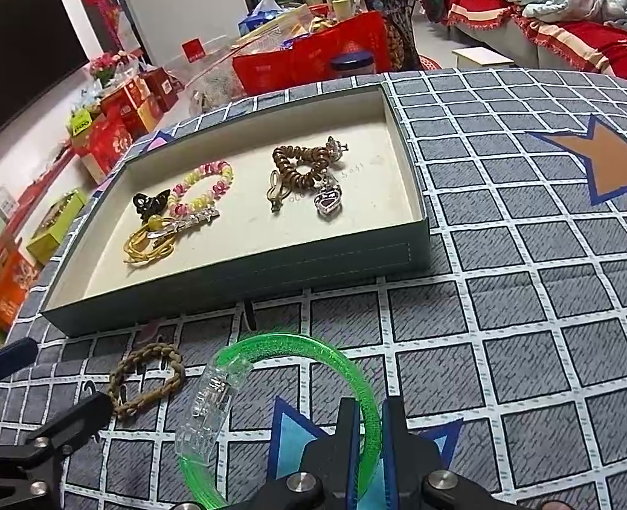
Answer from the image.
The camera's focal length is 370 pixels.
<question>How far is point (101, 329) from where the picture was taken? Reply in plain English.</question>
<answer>That's 244 mm.</answer>
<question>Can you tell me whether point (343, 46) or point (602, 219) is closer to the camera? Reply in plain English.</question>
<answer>Point (602, 219), it seems.</answer>
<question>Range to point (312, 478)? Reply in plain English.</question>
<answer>Roughly 69 mm.</answer>
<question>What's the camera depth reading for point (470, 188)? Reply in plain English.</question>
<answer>The camera is 240 mm from point (470, 188).</answer>
